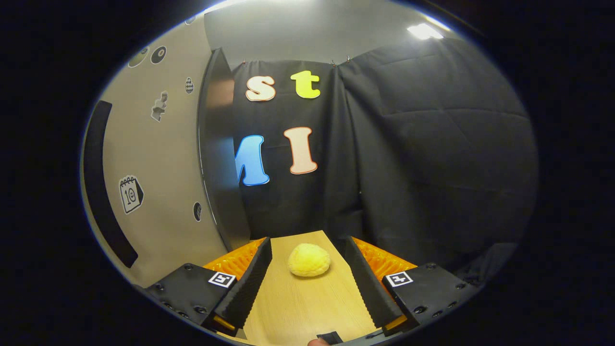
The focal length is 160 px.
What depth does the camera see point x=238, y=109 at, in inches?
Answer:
28.7
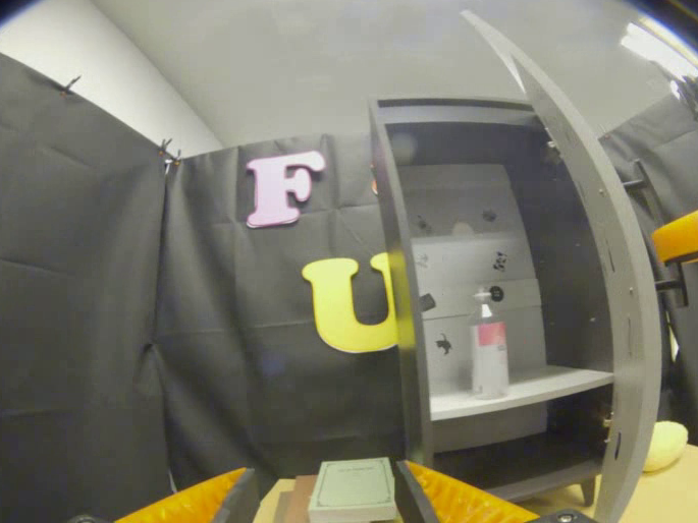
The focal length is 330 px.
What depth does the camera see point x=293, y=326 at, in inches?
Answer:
37.4
